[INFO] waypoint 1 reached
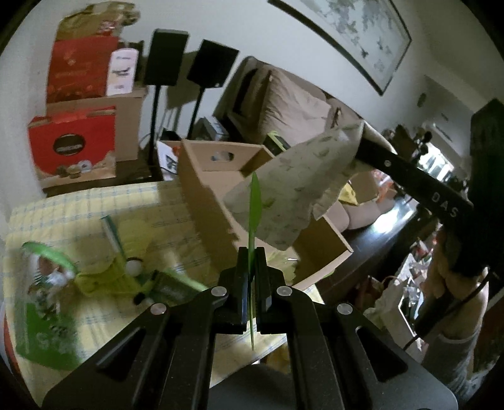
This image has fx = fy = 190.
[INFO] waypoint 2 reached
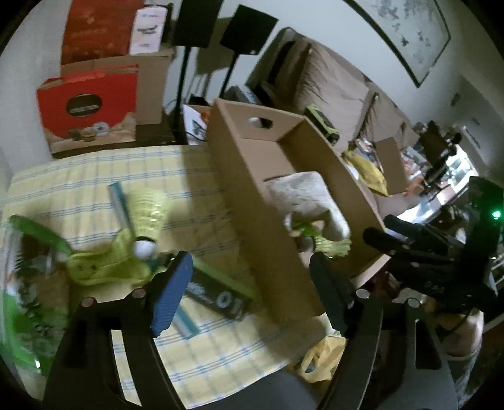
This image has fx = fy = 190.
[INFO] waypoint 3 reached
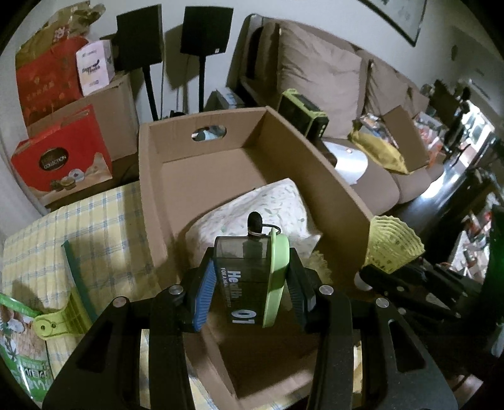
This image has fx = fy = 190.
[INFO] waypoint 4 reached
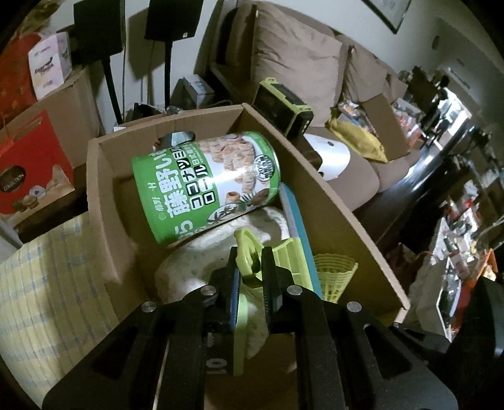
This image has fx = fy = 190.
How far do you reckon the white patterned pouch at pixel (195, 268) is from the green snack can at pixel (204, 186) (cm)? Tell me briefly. I'd say 7.5 cm.
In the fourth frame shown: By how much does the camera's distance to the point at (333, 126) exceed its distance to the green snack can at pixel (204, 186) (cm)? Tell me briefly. Roughly 65.4 cm.
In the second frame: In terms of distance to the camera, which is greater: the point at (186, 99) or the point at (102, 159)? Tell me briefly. The point at (186, 99) lies farther out.
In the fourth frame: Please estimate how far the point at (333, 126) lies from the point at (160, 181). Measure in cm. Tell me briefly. About 89.5 cm, straight-line.
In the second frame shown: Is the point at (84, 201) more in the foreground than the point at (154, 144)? yes
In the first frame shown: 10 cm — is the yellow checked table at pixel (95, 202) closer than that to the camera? no
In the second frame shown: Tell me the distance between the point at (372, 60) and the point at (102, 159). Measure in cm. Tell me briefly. Estimated: 164.4 cm.
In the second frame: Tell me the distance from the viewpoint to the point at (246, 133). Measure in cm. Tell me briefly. Depth: 41.1 cm.
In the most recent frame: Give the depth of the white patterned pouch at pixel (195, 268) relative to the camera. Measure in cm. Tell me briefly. Roughly 16.5 cm.
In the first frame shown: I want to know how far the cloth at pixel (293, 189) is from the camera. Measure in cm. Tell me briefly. Close to 15.3 cm.
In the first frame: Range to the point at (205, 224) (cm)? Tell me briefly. The depth is 32.6 cm.
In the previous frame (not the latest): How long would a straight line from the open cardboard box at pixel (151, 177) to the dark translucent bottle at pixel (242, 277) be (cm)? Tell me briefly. It comes to 15.5 cm.
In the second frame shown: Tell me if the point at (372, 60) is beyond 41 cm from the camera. yes
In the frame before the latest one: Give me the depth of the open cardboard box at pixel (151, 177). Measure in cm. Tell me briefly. Its depth is about 19.7 cm.
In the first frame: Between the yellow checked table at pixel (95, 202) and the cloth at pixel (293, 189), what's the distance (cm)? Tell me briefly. Best guess: 36.3 cm.
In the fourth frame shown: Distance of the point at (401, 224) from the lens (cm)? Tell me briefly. 126.2 cm from the camera.
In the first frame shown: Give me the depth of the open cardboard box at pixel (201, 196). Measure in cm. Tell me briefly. That's 31.9 cm.
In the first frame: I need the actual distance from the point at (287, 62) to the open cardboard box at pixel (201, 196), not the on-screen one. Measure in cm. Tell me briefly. About 115.6 cm, straight-line.
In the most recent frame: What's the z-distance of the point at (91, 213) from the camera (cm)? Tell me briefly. It's roughly 12.4 cm from the lens.
